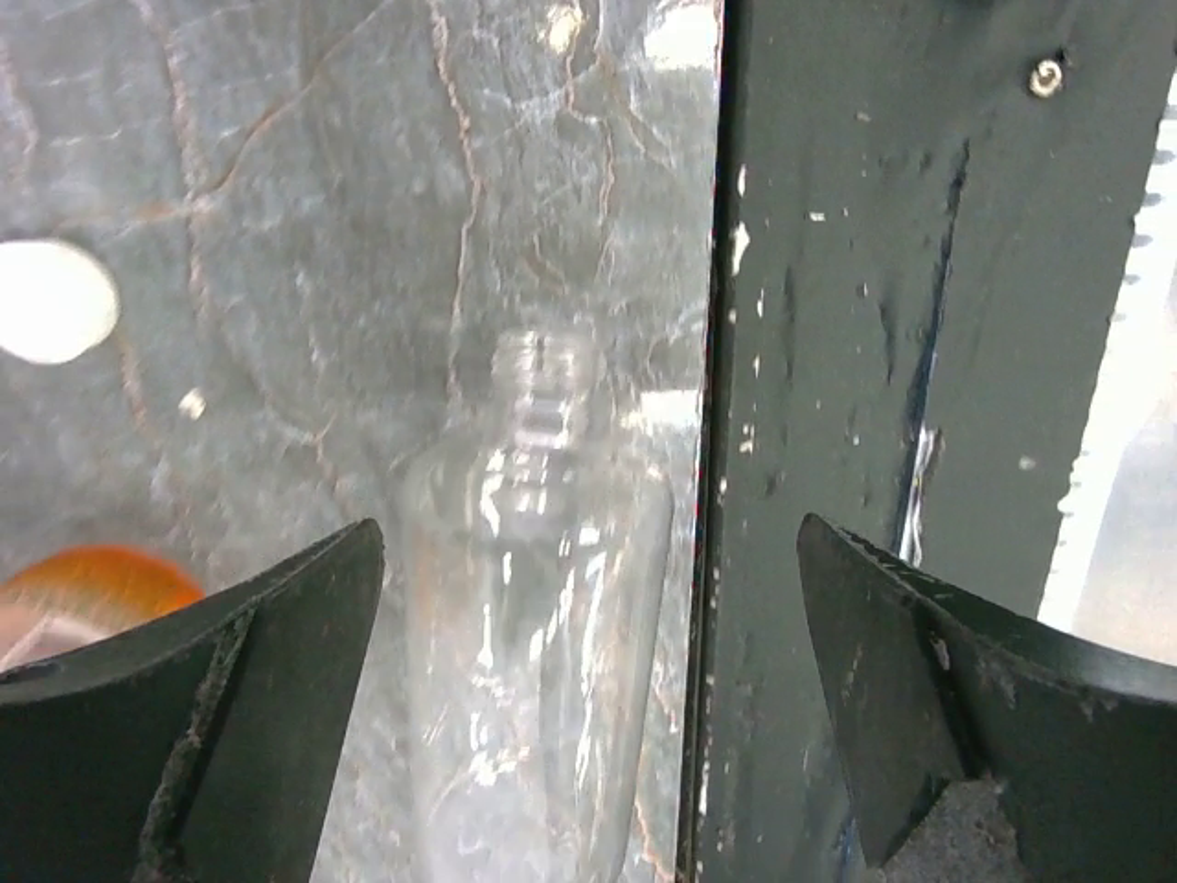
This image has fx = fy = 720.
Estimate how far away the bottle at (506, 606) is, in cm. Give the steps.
Real span ~ 8.4 cm
Edge pixels: (407, 606), (659, 606)
Span in the image = 659 - 407 = 252 px
Distance = focal length * real span / span in the image = 720 * 8.4 / 252 = 24.0 cm
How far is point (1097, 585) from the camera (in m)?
0.245
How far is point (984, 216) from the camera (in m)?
0.195
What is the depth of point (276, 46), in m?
0.175
